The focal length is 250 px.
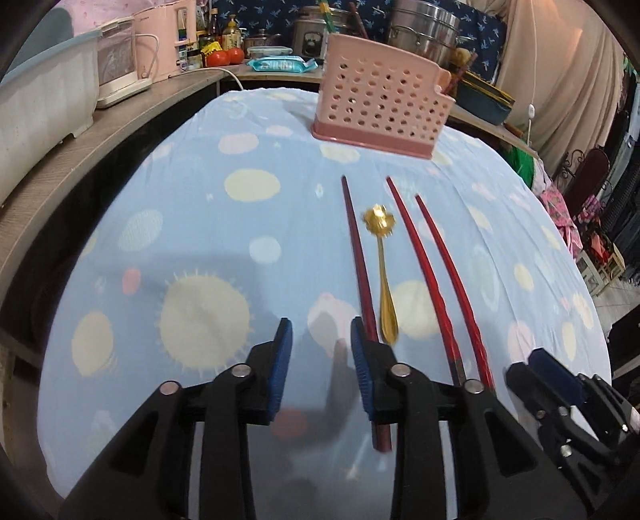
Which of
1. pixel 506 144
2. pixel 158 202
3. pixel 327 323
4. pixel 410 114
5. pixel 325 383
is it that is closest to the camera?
pixel 325 383

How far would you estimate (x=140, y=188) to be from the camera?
200 millimetres

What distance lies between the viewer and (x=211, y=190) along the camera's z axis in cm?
20.7

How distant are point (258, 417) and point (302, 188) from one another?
198 mm

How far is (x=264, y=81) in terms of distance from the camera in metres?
0.541

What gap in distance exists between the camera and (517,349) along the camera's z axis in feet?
0.494

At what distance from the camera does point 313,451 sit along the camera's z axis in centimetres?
10.1

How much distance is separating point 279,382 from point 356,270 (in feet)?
0.363

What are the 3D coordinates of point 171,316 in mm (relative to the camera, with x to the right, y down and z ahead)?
(-94, 36, 132)

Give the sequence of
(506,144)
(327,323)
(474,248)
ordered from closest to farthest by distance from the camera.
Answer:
(327,323) < (474,248) < (506,144)

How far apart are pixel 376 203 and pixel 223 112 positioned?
0.298 m

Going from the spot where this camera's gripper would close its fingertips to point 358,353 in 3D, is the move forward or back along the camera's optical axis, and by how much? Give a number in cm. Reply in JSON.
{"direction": "back", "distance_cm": 3.1}

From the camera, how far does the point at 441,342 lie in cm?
15.0

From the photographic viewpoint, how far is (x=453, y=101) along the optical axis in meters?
0.252

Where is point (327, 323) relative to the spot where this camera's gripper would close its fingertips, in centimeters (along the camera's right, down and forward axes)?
(0.5, 0.5, 1.9)

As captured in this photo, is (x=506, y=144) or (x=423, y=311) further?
(x=506, y=144)

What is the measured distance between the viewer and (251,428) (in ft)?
0.343

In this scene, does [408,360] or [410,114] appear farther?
[410,114]

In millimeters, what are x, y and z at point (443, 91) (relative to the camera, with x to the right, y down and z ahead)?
(184, -251, 270)

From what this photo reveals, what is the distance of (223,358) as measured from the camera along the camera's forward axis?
0.125 meters

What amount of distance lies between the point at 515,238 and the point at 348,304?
0.250 m

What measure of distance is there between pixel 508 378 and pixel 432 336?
80 millimetres

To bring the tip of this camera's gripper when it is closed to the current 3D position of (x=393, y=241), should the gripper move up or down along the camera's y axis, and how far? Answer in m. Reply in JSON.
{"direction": "up", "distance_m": 0.050}

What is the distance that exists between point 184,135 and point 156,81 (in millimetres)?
408

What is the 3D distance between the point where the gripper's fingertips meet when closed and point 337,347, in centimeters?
2.3

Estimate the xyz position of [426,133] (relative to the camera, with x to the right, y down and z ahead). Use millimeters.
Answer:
(151, -180, 295)
